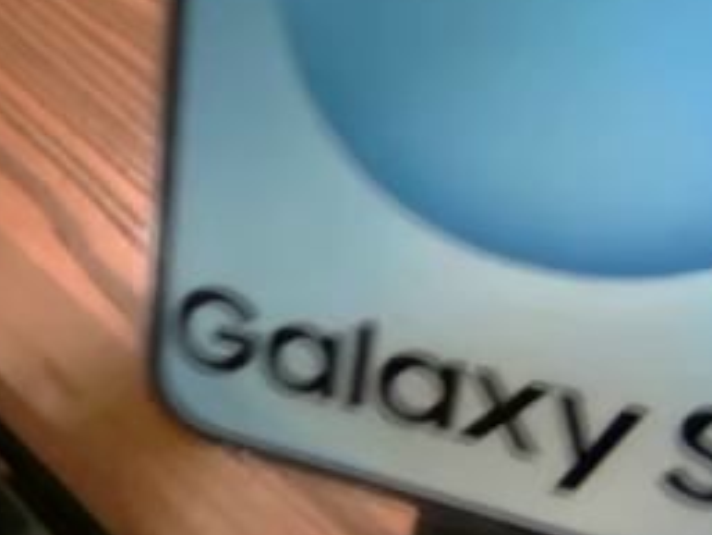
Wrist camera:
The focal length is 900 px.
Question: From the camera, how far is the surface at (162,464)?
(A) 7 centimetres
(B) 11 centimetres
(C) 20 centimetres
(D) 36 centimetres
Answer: (D)

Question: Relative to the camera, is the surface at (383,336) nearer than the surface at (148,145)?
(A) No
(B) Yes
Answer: (B)

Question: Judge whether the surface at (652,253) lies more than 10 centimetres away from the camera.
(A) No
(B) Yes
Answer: (A)

